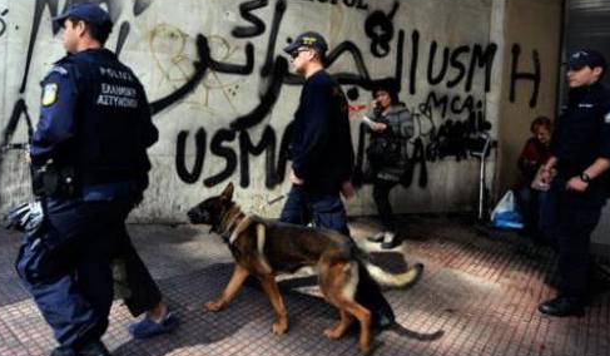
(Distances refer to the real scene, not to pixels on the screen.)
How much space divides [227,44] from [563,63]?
532cm

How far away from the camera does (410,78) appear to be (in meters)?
7.54

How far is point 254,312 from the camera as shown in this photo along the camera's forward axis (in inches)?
157

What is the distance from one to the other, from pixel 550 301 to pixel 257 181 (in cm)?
332

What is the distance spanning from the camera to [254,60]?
640 centimetres

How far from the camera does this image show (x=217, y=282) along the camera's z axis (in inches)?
178

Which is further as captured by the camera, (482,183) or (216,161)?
(482,183)

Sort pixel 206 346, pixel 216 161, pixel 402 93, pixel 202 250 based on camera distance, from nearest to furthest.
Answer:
pixel 206 346
pixel 202 250
pixel 216 161
pixel 402 93

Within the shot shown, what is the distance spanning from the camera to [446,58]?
25.6 feet

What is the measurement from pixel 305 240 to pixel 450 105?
4.96 metres

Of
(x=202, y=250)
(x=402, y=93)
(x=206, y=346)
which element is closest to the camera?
(x=206, y=346)

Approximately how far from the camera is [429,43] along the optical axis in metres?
7.62

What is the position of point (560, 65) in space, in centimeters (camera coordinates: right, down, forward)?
(382, -168, 875)

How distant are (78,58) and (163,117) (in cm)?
316

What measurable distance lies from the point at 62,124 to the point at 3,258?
255 centimetres

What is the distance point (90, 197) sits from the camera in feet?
9.36

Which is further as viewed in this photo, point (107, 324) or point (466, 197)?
point (466, 197)

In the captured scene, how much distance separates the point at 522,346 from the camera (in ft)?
12.6

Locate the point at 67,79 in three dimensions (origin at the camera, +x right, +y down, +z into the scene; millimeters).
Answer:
(-1115, -461, 2741)

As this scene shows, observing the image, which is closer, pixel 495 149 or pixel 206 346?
pixel 206 346

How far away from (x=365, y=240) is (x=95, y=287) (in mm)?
3567

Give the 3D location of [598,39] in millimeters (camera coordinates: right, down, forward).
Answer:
(4227, -1997, 8429)

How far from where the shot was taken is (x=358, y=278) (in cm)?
356
